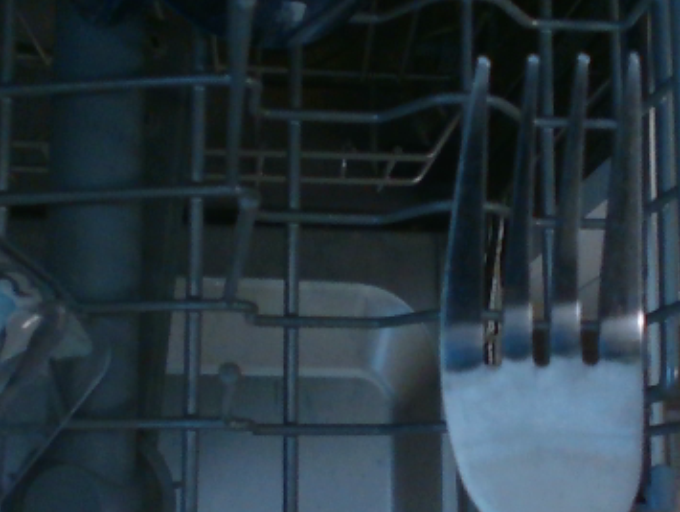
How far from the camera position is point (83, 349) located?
29.4 cm

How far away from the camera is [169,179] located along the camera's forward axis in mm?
370

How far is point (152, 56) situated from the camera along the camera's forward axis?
1.219ft

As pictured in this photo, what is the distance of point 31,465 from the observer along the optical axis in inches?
11.93

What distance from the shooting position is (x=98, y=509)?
30.7 cm

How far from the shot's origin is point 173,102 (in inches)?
14.63

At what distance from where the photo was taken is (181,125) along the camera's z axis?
0.371 metres
